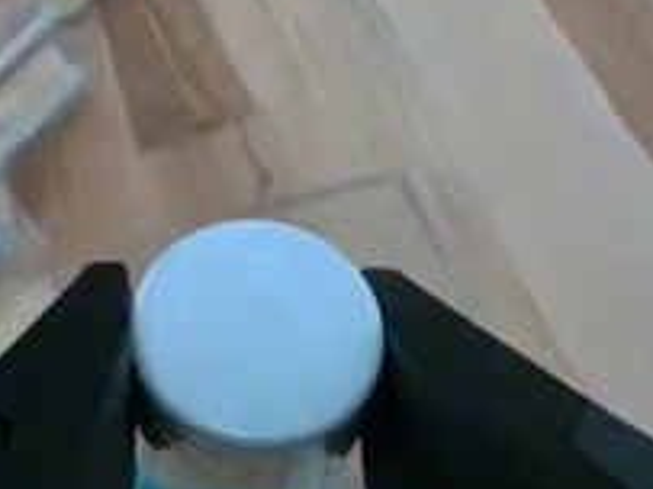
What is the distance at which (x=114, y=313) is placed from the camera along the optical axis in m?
0.091

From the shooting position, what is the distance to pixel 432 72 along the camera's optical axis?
319mm

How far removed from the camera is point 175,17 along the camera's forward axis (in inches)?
13.68

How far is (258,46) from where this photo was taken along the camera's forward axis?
0.335 meters

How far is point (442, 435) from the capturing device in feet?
0.262

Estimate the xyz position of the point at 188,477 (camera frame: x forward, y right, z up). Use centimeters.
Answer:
(9.5, -1.3, -2.1)

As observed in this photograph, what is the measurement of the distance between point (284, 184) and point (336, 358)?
218 mm

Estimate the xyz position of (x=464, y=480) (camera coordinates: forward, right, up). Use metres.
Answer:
(0.077, 0.009, -0.016)

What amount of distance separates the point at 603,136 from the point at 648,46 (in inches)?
1.32

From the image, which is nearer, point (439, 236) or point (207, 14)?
point (439, 236)

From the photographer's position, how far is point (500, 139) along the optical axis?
0.305 meters

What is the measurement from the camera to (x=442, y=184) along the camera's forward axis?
0.985 feet

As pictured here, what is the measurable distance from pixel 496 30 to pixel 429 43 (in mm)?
20

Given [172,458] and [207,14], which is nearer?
[172,458]

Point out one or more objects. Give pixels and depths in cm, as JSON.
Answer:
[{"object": "white cap", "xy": [249, 332], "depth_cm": 9.2}]

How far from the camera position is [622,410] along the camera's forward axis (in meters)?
0.263

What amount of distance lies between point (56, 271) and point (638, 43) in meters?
0.181
